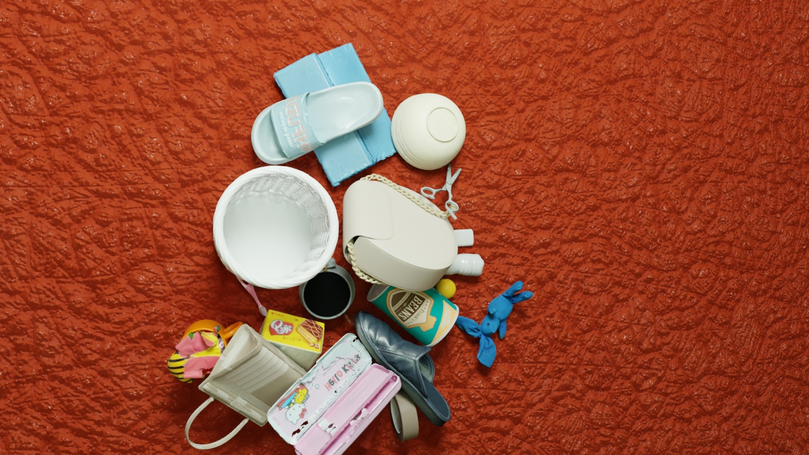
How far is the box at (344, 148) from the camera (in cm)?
107.9
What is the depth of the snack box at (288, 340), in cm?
103.1
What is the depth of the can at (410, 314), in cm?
109.3
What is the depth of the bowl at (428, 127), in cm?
110.7
